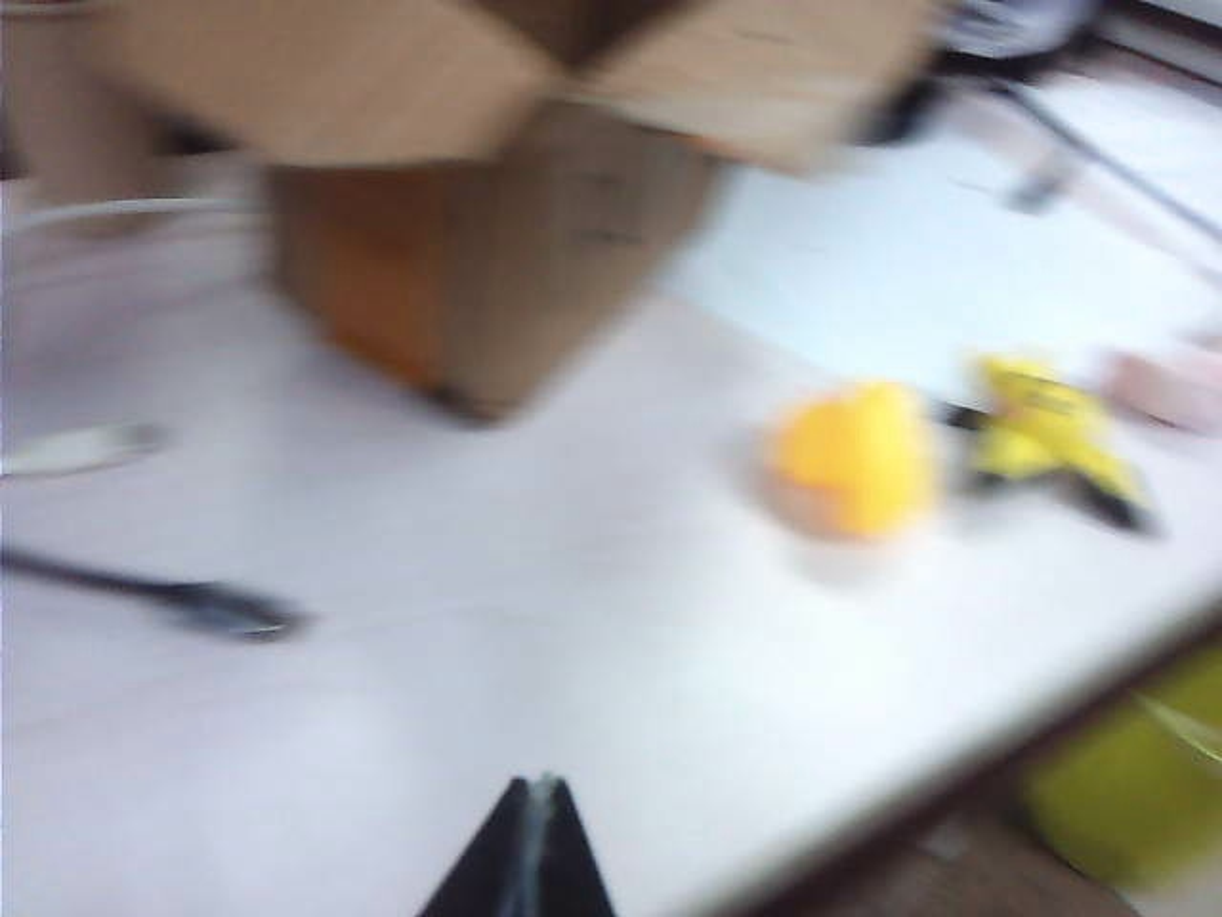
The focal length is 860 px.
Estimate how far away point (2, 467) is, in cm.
26.0
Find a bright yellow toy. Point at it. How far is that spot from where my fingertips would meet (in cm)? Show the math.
Where the fingertips would meet: at (542, 808), depth ≈ 9.5 cm
Bright yellow toy: at (860, 444), depth ≈ 24.9 cm
Ahead = object depth - fingertip depth = 24.9 - 9.5 = 15.4 cm
Right of the fingertips ≈ 7.6 cm
Down from the fingertips ≈ -4.3 cm
Total distance = √(ahead² + right² + down²) = √(15.4² + 7.6² + (-4.3)²) = 17.7 cm
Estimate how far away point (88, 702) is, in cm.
20.7
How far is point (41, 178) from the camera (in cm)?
34.6
